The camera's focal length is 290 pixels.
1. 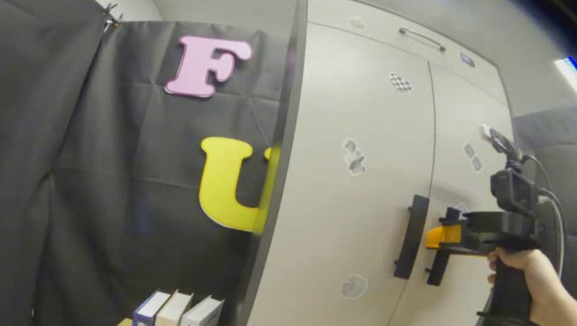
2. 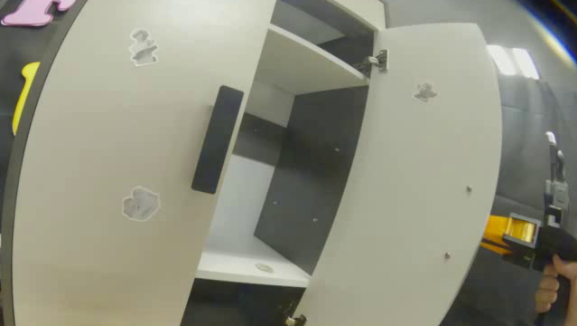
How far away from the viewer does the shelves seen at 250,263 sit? 0.492 metres
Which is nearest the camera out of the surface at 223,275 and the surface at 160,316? the surface at 160,316
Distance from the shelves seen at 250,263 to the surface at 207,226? 0.175 metres
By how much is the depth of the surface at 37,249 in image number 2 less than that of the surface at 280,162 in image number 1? 0.216 metres
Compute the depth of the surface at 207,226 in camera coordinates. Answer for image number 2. 0.364 metres
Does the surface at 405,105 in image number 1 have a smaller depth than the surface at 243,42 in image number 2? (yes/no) no
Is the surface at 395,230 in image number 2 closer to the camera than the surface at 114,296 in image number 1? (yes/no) yes
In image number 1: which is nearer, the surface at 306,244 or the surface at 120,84 the surface at 306,244
